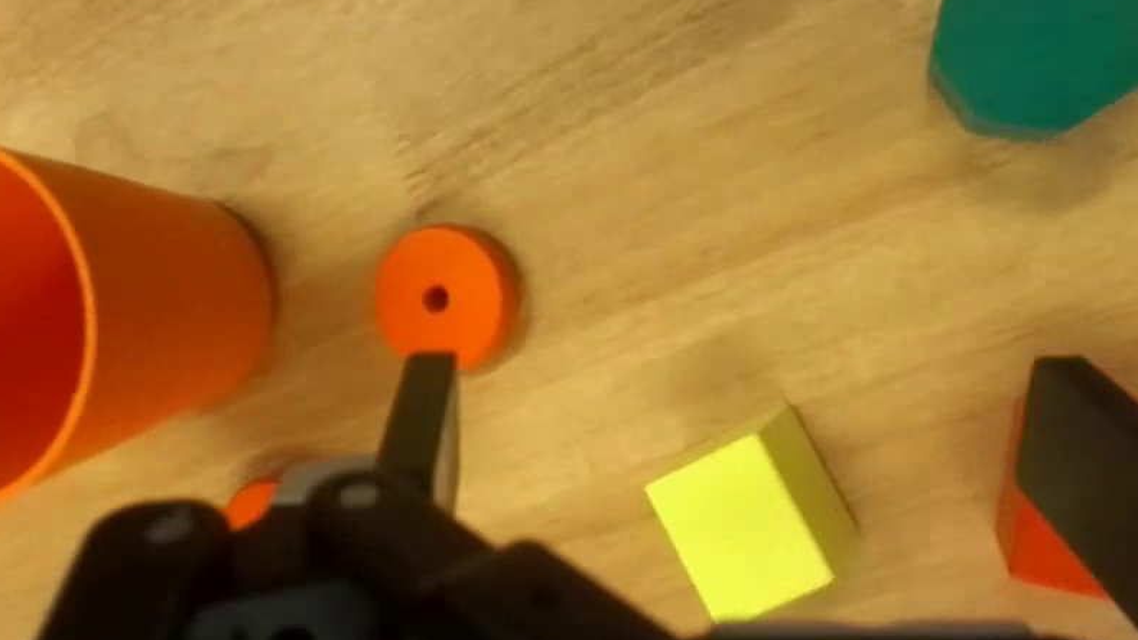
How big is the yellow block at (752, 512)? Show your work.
Actual span ≈ 3.5 cm
Opposite edges: (716, 443), (797, 597)
Span in the image = √((797 − 716)² + (597 − 443)²) = 174 px
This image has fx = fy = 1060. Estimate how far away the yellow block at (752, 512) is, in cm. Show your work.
Depth = focal length × actual span ÷ span in the image = 1060 × 3.5 ÷ 174 = 21.3 cm
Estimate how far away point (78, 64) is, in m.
0.307
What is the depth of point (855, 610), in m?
0.245
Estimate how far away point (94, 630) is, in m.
0.093
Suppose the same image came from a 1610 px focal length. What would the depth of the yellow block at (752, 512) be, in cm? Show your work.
Depth = focal length × actual span ÷ span in the image = 1610 × 3.5 ÷ 174 = 32.4 cm
